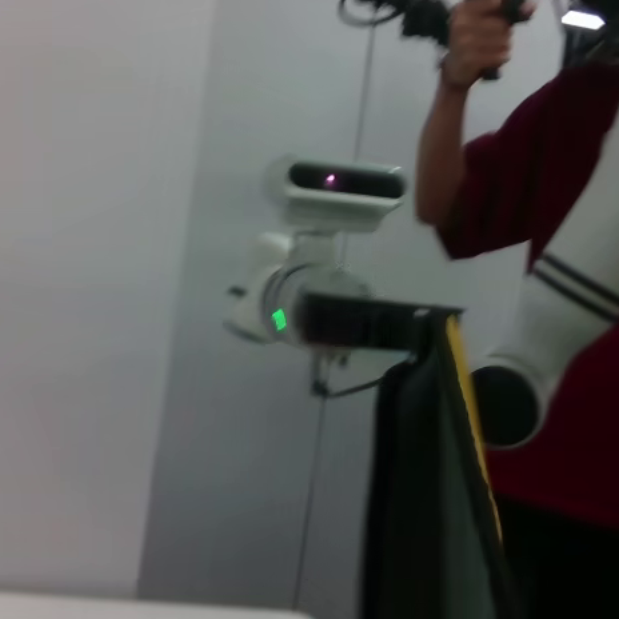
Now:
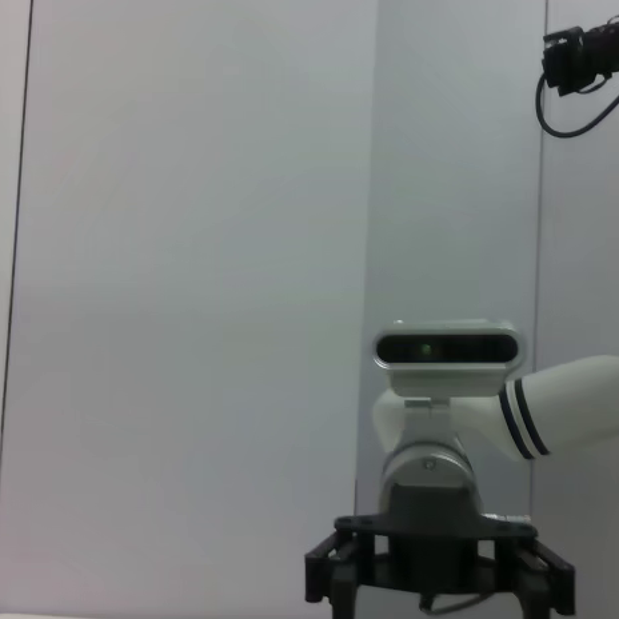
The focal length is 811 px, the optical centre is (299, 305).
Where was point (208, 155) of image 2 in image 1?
[25, 103]
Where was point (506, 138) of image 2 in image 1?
[328, 108]
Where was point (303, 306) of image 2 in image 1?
[116, 276]
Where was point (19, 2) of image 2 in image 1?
out of view
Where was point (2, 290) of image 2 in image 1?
out of view
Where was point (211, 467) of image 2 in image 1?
[1, 434]
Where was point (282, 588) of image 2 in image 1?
[67, 557]
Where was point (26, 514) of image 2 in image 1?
out of view
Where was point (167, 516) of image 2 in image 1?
out of view
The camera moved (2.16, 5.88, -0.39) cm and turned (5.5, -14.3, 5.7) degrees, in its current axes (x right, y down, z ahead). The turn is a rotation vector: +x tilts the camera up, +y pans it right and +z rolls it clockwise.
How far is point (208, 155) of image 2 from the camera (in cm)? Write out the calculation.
In image 1: (25, 103)
Lens distortion: small
Corrected for the turn = (25, 103) rotated by (-5.5, 14.3, -5.7) degrees = (226, 209)
Parallax in y = 209 - 155 = 54 px
Pixels from centre = 209 - 305 = -96 px
Depth = (focal length * move down - pixels from centre * move ahead) / parallax = (811 * 5.88 - (-96) * (-0.39)) / 54 = (4768.68 - 37.44) / 54 = 4731.24 / 54 = 87.6 cm
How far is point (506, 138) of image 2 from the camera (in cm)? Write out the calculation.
In image 1: (328, 108)
Lens distortion: small
Corrected for the turn = (328, 108) rotated by (-5.5, 14.3, -5.7) degrees = (517, 171)
Parallax in y = 171 - 138 = 33 px
Pixels from centre = 171 - 305 = -134 px
Depth = (focal length * move down - pixels from centre * move ahead) / parallax = (811 * 5.88 - (-134) * (-0.39)) / 33 = (4768.68 - 52.26) / 33 = 4716.42 / 33 = 142.9 cm
